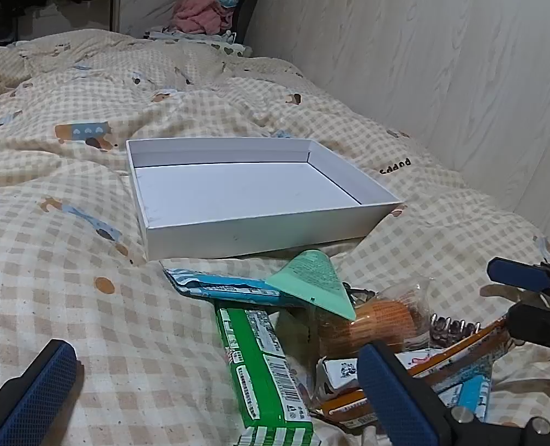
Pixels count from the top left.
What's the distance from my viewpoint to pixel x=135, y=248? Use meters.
0.234
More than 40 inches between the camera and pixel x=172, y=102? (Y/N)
N.
